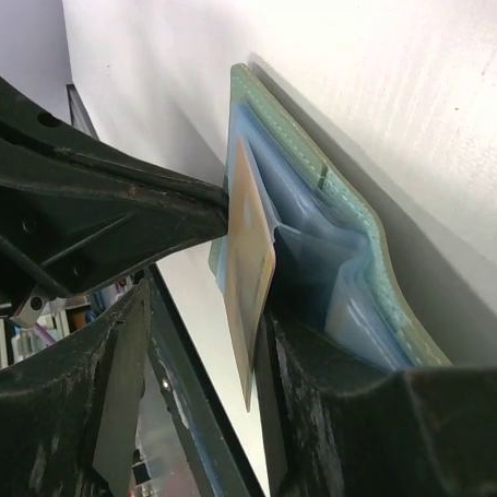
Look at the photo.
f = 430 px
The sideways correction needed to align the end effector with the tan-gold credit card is 0.7 inches to the right.
